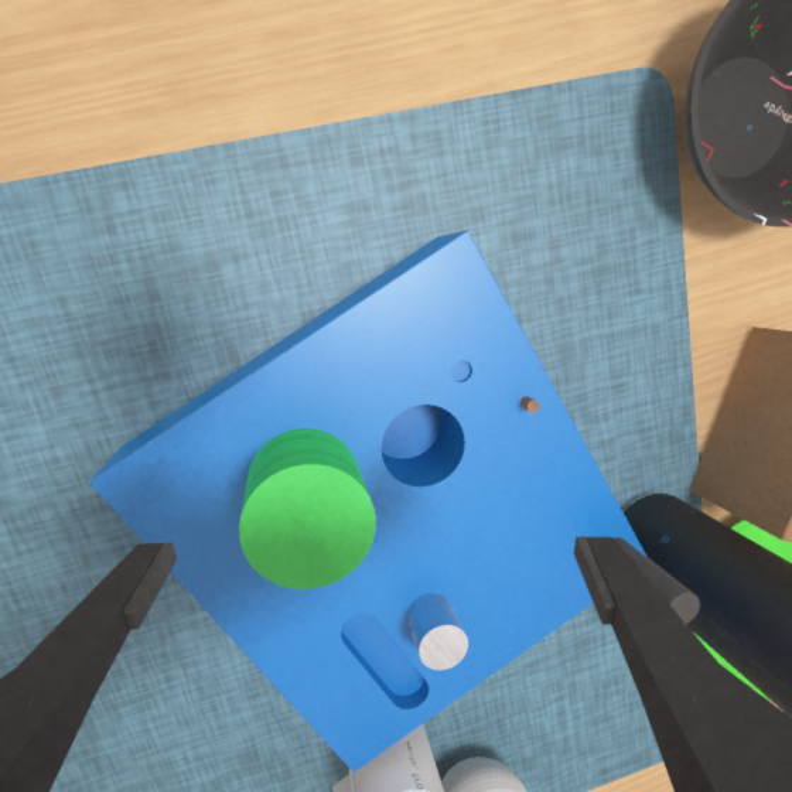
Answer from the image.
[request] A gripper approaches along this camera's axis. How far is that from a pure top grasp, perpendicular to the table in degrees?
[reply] 17
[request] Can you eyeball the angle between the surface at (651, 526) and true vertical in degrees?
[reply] 0
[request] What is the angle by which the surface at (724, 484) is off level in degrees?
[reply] 90
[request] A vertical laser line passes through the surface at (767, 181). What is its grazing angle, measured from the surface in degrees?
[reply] 42
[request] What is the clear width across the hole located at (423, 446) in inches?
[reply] 1.5
